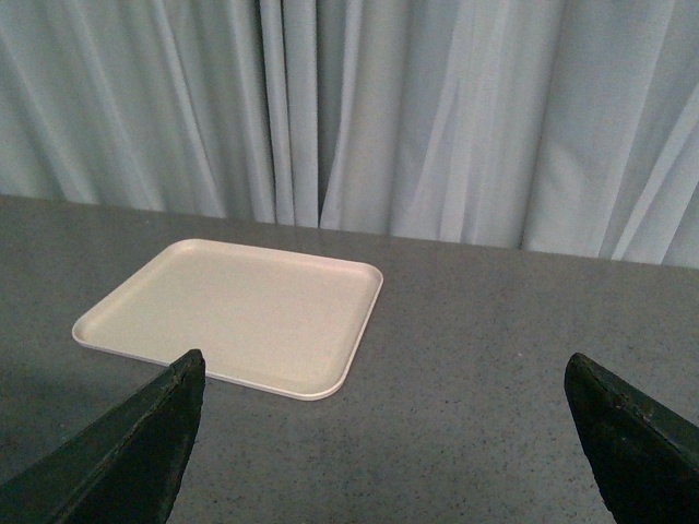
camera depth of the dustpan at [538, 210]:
not in frame
plate position in the image:
[236, 311]
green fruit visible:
no
